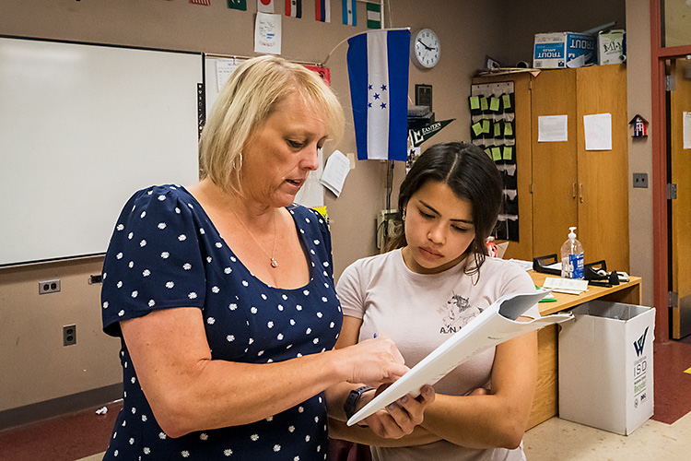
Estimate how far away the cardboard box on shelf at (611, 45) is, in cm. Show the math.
Opposite edges: (611, 29), (611, 64)
Actual span ≈ 29.2 cm
Apparent span = 64 − 29 = 35 px
Focal length ≈ 620 px
Distance = focal length × actual span ÷ apparent span = 620 × 29.2 ÷ 35 = 517.3 cm
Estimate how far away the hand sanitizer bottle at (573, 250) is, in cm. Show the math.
Opposite edges: (571, 226), (573, 278)
Actual span ≈ 29.6 cm
Apparent span = √((573 − 571)² + (278 − 226)²) = 52 px
Distance = focal length × actual span ÷ apparent span = 620 × 29.6 ÷ 52 = 352.9 cm
